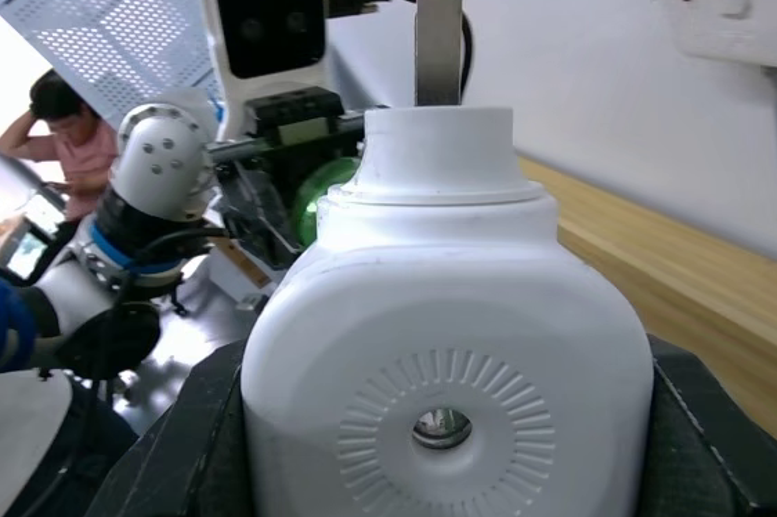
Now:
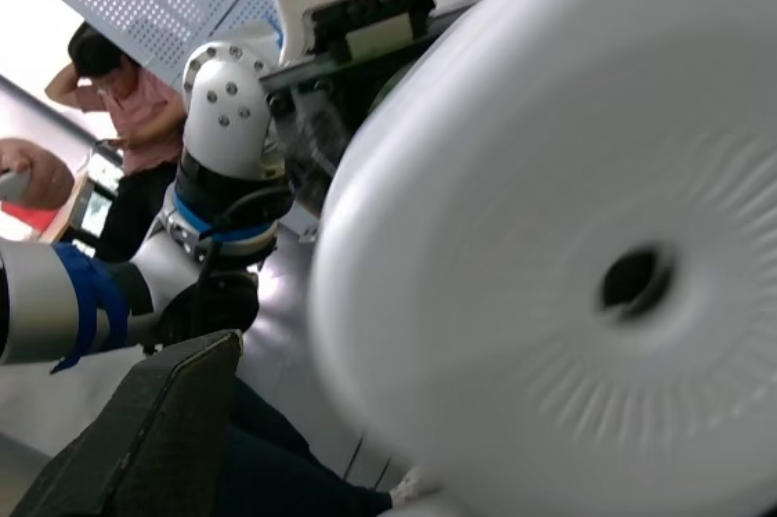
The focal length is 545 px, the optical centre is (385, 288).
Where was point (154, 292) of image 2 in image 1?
[61, 316]
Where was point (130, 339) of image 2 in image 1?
[32, 361]
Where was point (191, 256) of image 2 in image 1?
[104, 285]
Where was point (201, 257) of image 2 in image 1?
[115, 287]
